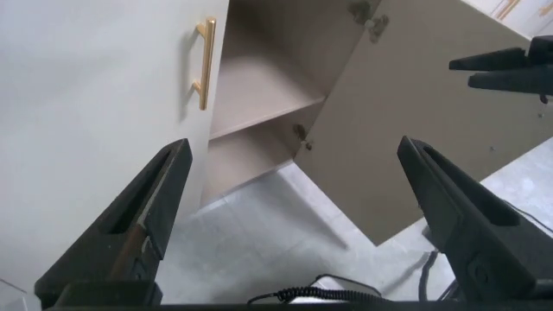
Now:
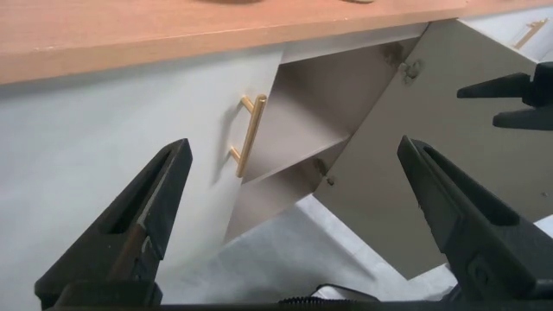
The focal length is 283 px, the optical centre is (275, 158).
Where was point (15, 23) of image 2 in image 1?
out of view
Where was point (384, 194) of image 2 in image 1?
[363, 159]
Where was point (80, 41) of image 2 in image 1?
out of view
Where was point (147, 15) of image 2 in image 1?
out of view
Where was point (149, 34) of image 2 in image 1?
out of view
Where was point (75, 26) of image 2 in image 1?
out of view
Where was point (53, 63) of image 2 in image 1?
out of view
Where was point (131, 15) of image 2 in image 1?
out of view
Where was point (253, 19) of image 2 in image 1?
out of view
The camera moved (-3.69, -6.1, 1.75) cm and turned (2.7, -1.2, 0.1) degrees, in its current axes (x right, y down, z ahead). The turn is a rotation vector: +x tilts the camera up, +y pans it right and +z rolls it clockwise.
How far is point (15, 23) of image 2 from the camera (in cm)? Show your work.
In image 1: out of view, so can't triangulate
Depth ≈ 15.4 cm
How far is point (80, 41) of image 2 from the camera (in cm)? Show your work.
In image 1: out of view, so can't triangulate
Depth ≈ 16.7 cm
